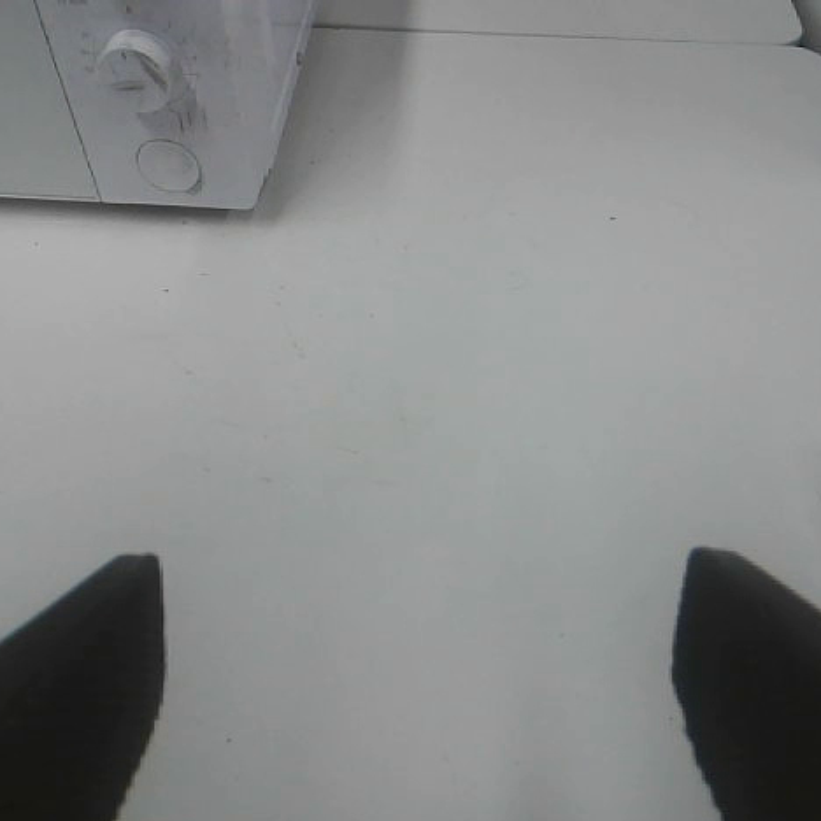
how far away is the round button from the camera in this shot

50.1 cm

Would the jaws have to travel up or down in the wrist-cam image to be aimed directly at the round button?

up

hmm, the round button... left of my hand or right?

left

